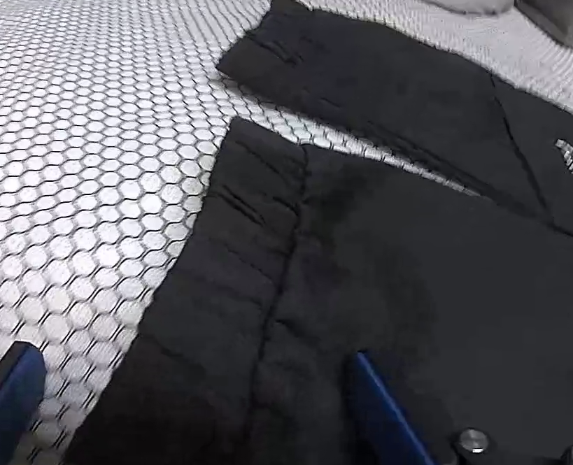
<question>Say whether the spot at pixel (257,300) is located less than 23 centimetres from the camera that shot this.</question>
<answer>yes</answer>
<question>Along the viewing direction, how far away is the spot at pixel (4,328) (centimetres)? Roughly is fine.</question>
<answer>The depth is 13 centimetres.</answer>
<question>Is it the case that the spot at pixel (121,463) is closer to the camera than the spot at pixel (101,335)?</question>
<answer>yes</answer>
<question>I want the one farther from the camera, the spot at pixel (523,26) or the spot at pixel (62,331).</question>
<answer>The more distant is the spot at pixel (523,26).</answer>
<question>What's the spatial distance between the spot at pixel (121,463) and the spot at pixel (4,328) (centimetres)? Roughly is fine.</question>
<answer>approx 7 centimetres</answer>
